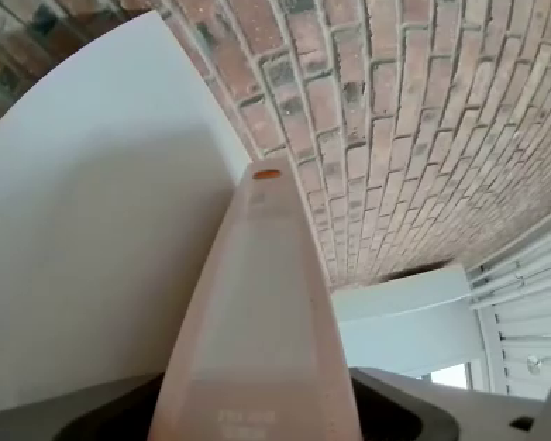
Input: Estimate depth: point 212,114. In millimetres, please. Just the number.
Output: 315
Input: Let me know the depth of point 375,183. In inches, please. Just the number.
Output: 24.3
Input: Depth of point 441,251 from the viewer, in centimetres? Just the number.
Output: 128.5
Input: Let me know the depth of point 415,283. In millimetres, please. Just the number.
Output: 1473
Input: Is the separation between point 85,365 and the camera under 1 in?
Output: No.
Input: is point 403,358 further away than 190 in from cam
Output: No.
